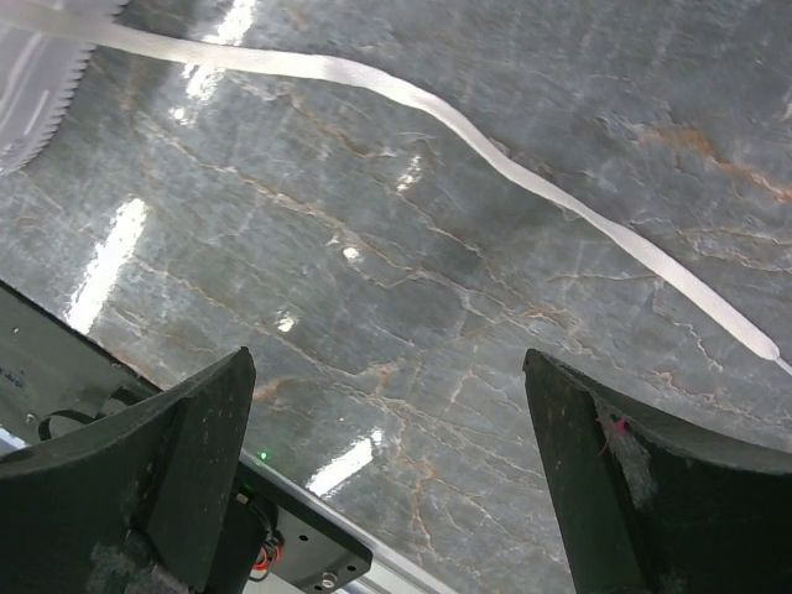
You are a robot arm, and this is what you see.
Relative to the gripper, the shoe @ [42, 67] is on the left.
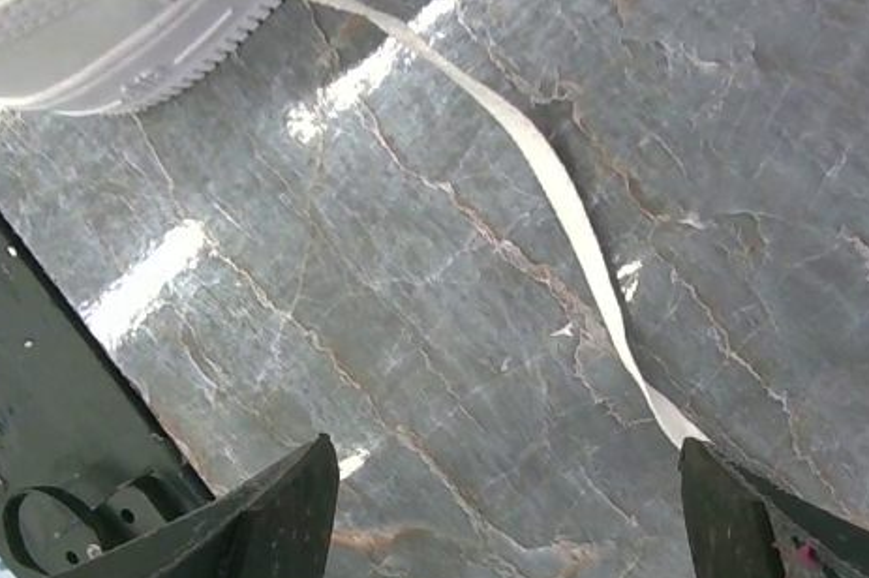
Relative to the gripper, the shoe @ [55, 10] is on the left.
